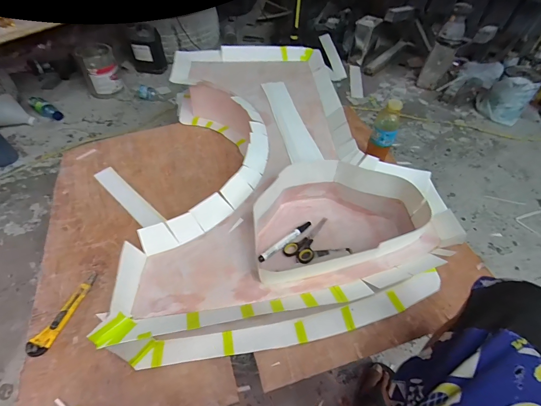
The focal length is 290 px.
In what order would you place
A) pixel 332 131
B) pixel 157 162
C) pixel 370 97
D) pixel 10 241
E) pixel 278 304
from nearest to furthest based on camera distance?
pixel 278 304
pixel 332 131
pixel 157 162
pixel 10 241
pixel 370 97

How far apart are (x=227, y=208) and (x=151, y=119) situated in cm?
105.7

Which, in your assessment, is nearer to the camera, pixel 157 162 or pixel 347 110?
pixel 157 162

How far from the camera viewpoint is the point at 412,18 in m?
1.744

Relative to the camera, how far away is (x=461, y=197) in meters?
1.112

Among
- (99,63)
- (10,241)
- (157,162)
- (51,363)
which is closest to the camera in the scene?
(51,363)

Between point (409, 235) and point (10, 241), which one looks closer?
point (409, 235)

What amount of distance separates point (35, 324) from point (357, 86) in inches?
67.57

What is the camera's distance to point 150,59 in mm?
1605

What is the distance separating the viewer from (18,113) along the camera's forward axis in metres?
1.314

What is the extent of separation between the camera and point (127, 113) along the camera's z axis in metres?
1.414

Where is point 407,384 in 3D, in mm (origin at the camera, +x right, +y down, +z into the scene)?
(204, 270, 431)

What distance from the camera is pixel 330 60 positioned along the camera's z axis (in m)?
1.733

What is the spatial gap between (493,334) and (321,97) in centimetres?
69.5

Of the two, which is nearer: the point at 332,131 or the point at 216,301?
the point at 216,301

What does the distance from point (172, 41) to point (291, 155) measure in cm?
140.4

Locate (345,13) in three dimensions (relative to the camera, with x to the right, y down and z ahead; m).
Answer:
(0.483, -1.229, 1.882)

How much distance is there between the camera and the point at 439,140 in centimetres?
137.0

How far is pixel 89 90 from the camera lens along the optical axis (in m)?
1.493

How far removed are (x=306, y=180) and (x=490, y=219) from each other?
83.8 cm

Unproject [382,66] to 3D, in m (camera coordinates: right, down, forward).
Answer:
(0.649, -0.791, 1.690)

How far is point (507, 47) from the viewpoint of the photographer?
5.928 ft

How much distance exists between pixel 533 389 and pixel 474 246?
2.473ft
